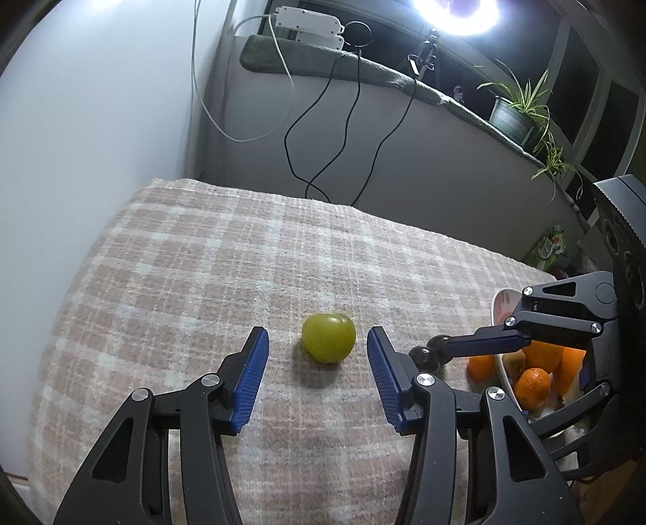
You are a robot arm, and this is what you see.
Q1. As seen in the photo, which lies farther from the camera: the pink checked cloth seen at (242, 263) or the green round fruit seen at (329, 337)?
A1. That's the pink checked cloth.

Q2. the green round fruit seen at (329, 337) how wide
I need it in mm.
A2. 35 millimeters, roughly.

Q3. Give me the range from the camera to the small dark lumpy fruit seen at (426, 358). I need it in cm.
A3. The camera is 15.3 centimeters from the small dark lumpy fruit seen at (426, 358).

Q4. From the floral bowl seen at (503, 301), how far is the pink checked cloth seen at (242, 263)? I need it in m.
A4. My estimate is 0.261 meters.

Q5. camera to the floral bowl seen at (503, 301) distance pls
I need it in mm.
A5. I'd say 211 millimeters.

